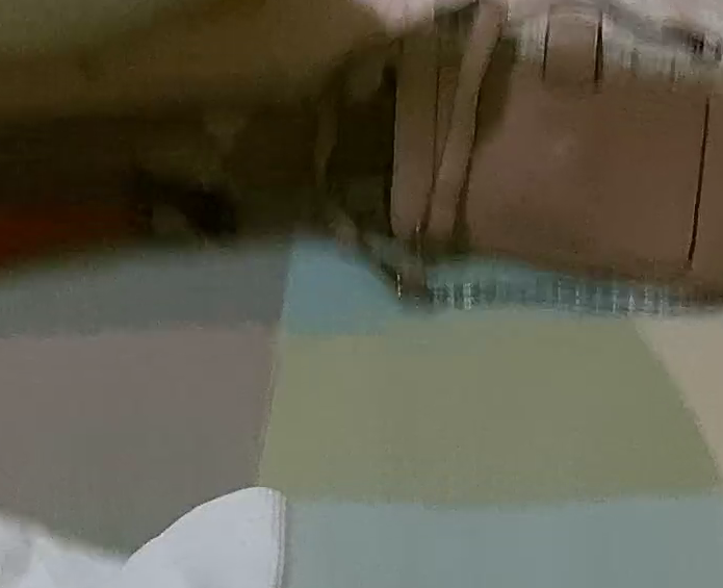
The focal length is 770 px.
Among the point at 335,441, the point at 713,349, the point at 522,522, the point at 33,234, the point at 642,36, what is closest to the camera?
the point at 522,522

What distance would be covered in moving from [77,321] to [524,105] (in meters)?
0.255

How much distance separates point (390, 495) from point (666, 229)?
23.1 cm

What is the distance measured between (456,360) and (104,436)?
0.147m

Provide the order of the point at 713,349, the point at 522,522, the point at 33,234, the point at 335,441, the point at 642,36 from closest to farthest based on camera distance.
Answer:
the point at 522,522, the point at 335,441, the point at 713,349, the point at 642,36, the point at 33,234

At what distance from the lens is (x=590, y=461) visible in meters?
0.261

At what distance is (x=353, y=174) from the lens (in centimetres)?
50.0

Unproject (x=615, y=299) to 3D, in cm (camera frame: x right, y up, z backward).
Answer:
(12.8, 0.1, -38.0)

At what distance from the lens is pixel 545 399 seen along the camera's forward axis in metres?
0.297

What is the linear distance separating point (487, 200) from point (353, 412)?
177mm

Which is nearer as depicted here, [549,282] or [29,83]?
[549,282]

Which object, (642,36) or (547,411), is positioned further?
(642,36)

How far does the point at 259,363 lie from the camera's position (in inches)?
12.70

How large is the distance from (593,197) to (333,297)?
14.8 cm

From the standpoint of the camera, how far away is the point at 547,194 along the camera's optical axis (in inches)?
15.99

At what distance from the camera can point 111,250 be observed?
17.70 inches

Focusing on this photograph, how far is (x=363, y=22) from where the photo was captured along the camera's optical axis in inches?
20.05

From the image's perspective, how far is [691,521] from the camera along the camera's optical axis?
0.231 metres

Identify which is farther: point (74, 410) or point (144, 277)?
point (144, 277)

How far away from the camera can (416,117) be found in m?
0.426

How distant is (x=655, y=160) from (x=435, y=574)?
0.870ft

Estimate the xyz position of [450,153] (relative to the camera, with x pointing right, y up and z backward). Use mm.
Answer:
(49, 77, -418)

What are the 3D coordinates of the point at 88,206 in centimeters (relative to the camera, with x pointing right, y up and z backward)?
(-18.0, 6.4, -50.0)
